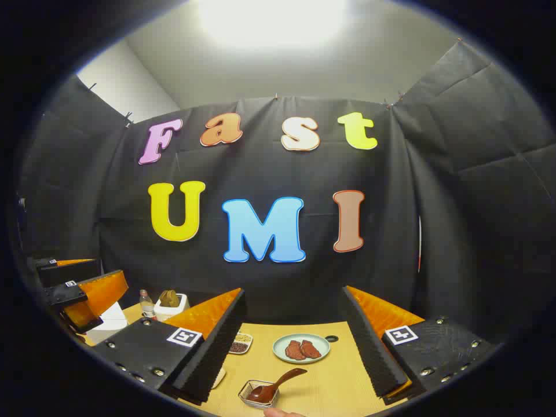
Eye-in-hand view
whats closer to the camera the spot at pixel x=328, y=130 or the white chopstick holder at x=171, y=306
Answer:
The white chopstick holder at x=171, y=306.
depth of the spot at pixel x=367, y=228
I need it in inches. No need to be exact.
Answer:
31in.
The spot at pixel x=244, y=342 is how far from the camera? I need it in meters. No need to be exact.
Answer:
0.53m.
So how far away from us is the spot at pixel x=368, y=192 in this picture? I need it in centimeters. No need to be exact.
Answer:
81cm.
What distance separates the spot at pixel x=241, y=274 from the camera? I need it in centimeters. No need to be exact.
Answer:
76cm.
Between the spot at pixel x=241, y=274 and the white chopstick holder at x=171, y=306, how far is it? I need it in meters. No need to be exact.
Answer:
0.36m.
